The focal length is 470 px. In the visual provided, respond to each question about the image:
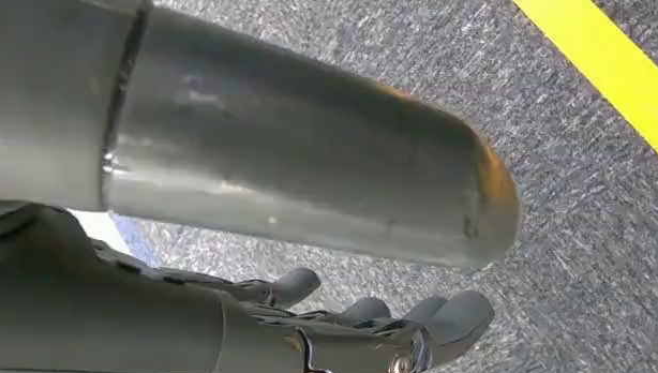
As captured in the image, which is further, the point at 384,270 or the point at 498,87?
the point at 384,270

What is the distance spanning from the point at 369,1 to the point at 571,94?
0.324m

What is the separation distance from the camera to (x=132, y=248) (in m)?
1.328

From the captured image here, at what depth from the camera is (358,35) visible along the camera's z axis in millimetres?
714

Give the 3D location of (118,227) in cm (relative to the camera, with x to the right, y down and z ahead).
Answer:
(-58.0, 11.4, 133.6)

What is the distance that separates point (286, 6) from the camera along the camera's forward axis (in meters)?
0.790

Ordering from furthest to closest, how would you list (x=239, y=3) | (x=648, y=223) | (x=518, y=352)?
(x=239, y=3) → (x=518, y=352) → (x=648, y=223)

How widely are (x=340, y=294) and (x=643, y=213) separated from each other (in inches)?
20.84

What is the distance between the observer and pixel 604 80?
51.6 cm

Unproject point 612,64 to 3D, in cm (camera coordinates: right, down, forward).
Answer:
(32.8, -14.1, 50.7)

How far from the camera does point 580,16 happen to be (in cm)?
51.7

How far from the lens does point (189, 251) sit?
1160 millimetres

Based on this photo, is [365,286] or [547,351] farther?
[365,286]

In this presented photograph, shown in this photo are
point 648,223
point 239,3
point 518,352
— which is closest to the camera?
point 648,223

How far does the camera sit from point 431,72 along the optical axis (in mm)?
654

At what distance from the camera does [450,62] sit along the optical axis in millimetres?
632

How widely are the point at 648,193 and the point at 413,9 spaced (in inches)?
15.36

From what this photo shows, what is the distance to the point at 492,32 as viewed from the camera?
58.5 cm

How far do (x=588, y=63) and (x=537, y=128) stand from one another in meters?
0.098

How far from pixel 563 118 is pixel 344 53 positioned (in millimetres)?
348

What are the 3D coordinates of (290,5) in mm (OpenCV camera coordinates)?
(-63, -305, 786)

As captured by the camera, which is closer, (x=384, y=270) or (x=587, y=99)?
(x=587, y=99)

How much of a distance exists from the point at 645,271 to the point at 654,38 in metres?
0.278
